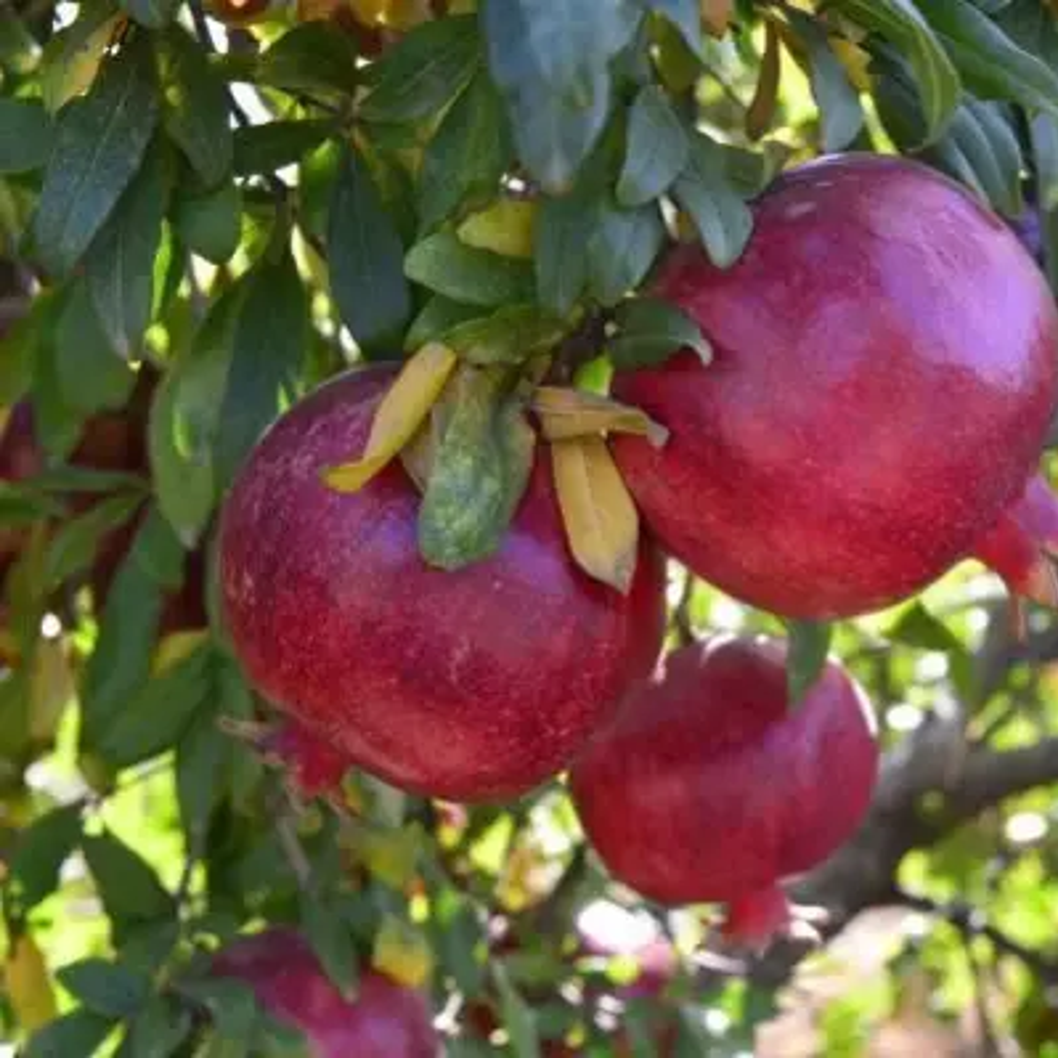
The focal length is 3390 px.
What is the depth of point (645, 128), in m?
0.651
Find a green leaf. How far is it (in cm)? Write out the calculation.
Pixel: (94, 157)
Edges: (49, 269), (141, 46)
Size in the image = sqrt((141 - 49)^2 + (269 - 46)^2) = 241 px
True size: about 5.2 cm
Distance from the camera = focal length * true size / size in the image = 3390 * 5.2 / 241 = 73.1 cm
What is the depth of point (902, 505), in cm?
65.4
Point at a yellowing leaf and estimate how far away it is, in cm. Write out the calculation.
Pixel: (595, 510)
Edges: (574, 441), (621, 589)
Size in the image = sqrt((621 - 574)^2 + (589 - 441)^2) = 155 px
True size: about 3.1 cm
Distance from the camera = focal length * true size / size in the image = 3390 * 3.1 / 155 = 67.8 cm
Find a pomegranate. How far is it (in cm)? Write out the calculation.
Pixel: (847, 393)
Edges: (725, 589), (969, 197)
Size in the image = sqrt((969 - 725)^2 + (589 - 197)^2) = 462 px
True size: about 8.9 cm
Distance from the camera = focal length * true size / size in the image = 3390 * 8.9 / 462 = 65.3 cm
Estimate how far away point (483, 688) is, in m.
0.661
